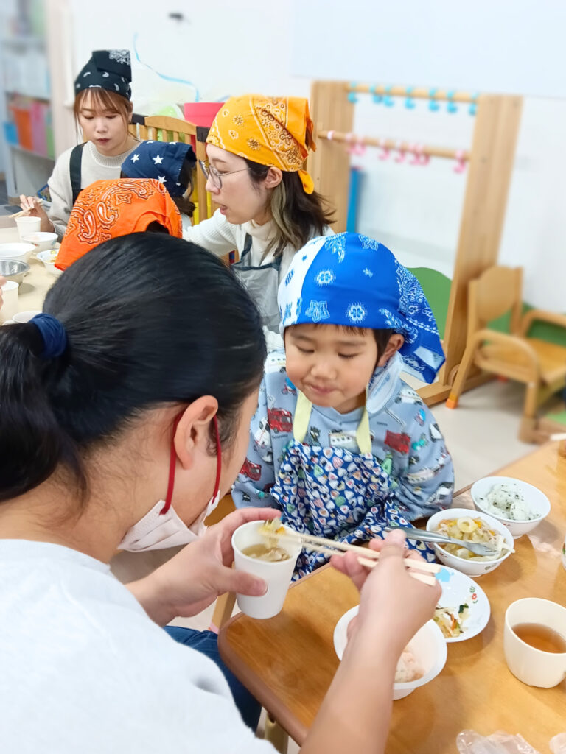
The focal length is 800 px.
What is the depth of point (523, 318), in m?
0.376
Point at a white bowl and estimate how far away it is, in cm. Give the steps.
Location: (417, 645)
Edges: (334, 630), (445, 663)
Apparent span = √((445 - 334)² + (663 - 630)²) = 116 px
Actual span ≈ 10.5 cm
Depth = focal length × actual span / apparent span = 800 × 10.5 / 116 = 72.4 cm
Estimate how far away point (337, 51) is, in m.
0.453
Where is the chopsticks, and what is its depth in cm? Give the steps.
Location: (362, 555)
Edges: (270, 532), (438, 571)
Apparent span = √((438 - 270)² + (571 - 532)²) = 172 px
Actual span ≈ 16.3 cm
Depth = focal length × actual span / apparent span = 800 × 16.3 / 172 = 75.8 cm
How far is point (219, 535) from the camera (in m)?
0.829
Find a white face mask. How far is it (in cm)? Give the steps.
Location: (166, 517)
Edges: (143, 551), (219, 440)
Apparent span = √((219 - 143)² + (551 - 440)²) = 135 px
Actual span ≈ 12.7 cm
Depth = focal length × actual span / apparent span = 800 × 12.7 / 135 = 75.3 cm
